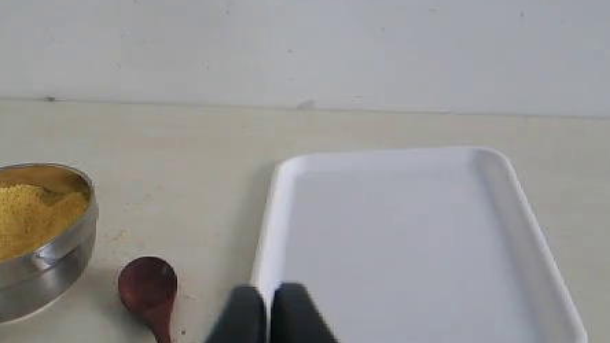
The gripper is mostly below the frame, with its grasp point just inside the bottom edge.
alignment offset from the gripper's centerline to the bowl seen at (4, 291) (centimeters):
left by 16.0 / down by 15.4
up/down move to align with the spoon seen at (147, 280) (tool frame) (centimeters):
down by 17.3
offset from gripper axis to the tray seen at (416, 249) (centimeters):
right by 10.8 / down by 16.2
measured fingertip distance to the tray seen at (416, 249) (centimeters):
38.0
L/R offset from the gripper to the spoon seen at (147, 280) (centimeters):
left by 8.1
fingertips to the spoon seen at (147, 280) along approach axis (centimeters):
30.4
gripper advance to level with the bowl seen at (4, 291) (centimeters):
26.2
